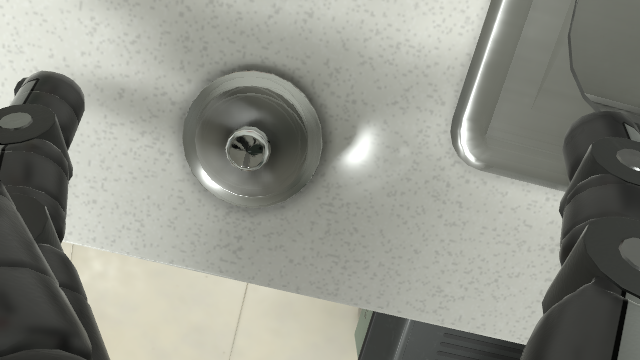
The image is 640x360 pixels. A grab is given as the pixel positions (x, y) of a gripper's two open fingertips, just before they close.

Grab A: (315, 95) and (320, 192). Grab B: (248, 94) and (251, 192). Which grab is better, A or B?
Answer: B

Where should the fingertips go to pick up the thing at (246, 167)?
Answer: [[209, 123], [290, 164]]

